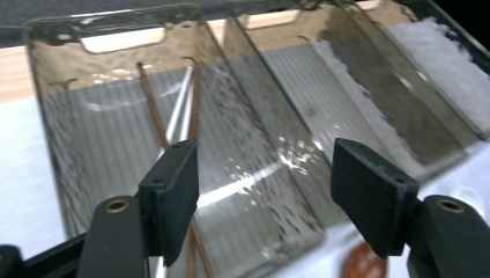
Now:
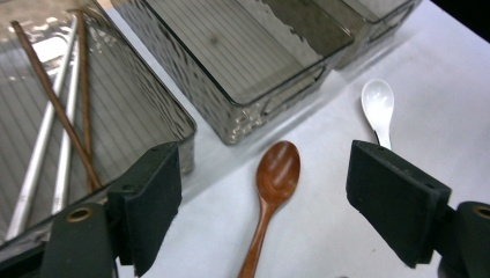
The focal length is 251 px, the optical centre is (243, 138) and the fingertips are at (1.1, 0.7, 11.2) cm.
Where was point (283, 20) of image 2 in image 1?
[382, 109]
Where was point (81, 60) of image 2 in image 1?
[193, 109]
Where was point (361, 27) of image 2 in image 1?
[471, 142]
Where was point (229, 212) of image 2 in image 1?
out of view
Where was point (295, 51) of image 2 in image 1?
[385, 139]
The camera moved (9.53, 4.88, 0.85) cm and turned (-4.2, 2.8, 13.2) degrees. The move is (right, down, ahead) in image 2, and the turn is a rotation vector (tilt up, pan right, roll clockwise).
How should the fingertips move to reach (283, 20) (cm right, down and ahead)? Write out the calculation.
Same point in image 1: (382, 109)
Lens distortion: small
With the camera's turn undone = (382, 109) rotated by (4.2, -2.8, -13.2) degrees = (356, 62)
Disparity in x = 356 - 283 = 73 px
Pixels from centre = 356 - 243 = 113 px
Depth = (focal length * move right - pixels from centre * move ahead) / disparity = (251 * 9.53 - 113 * 0.85) / 73 = (2392.03 - 96.05) / 73 = 2295.98 / 73 = 31.5 cm
Right of the camera = (x - centre x) * depth / focal length = (283 - 243) * 31.5 / 251 = 5.0 cm
Down from the camera = (y - centre y) * depth / focal length = (20 - 138) * 31.5 / 251 = -14.8 cm
Offset = (right, down, depth) - fingertips = (5.0, -14.8, 31.5) - (1.1, 0.7, 11.2) = (3.9, -15.5, 20.3) cm
Between the fingers? no
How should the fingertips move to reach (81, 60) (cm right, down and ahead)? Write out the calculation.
Same point in image 1: (193, 109)
Lens distortion: small
With the camera's turn undone = (193, 109) rotated by (4.2, -2.8, -13.2) degrees = (172, 104)
Disparity in x = 172 - 81 = 91 px
Pixels from centre = 172 - 243 = -71 px
Depth = (focal length * move right - pixels from centre * move ahead) / disparity = (251 * 9.53 - (-71) * 0.85) / 91 = (2392.03 - (-60.35)) / 91 = 2452.38 / 91 = 26.9 cm
Right of the camera: about -17.6 cm
Down from the camera: about -8.4 cm
Offset = (right, down, depth) - fingertips = (-17.6, -8.4, 26.9) - (1.1, 0.7, 11.2) = (-18.7, -9.1, 15.7) cm
Between the fingers? no
